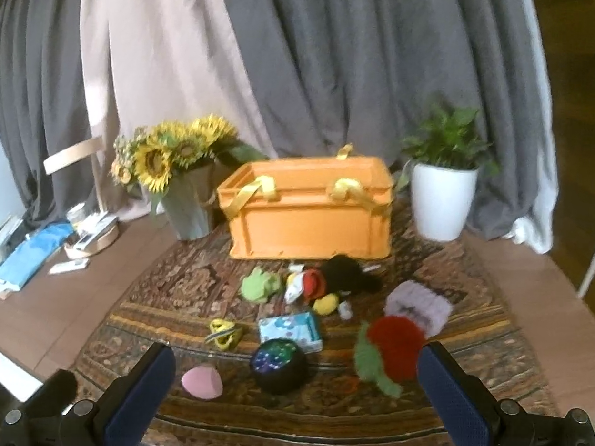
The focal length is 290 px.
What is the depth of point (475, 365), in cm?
29.7
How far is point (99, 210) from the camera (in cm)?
78.9
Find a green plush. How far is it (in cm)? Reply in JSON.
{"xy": [260, 286], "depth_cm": 43.2}
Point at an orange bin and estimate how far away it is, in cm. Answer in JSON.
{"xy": [309, 217], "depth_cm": 48.8}
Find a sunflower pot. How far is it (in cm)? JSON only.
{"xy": [185, 188], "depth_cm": 56.9}
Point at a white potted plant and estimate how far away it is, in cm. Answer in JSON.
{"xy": [442, 188], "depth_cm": 48.9}
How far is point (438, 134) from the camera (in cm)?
45.1
